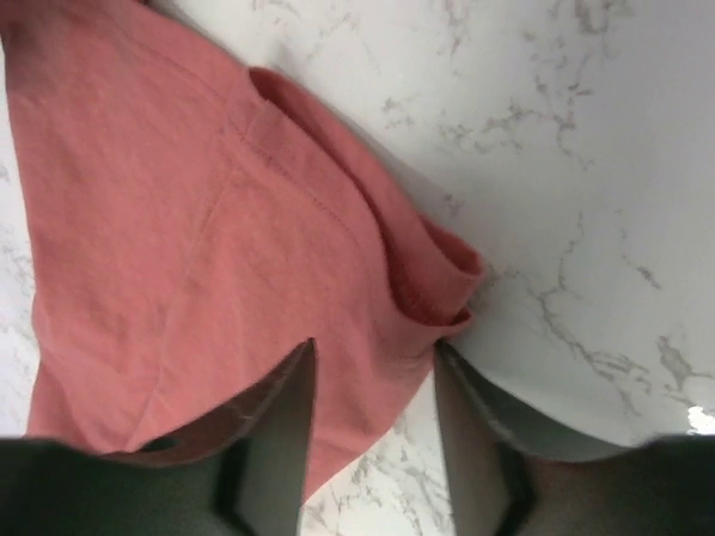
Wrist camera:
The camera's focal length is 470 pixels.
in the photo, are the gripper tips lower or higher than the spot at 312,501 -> higher
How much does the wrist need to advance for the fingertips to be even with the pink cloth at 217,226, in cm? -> 6.9
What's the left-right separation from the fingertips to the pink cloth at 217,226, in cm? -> left by 6.8
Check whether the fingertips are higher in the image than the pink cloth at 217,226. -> no
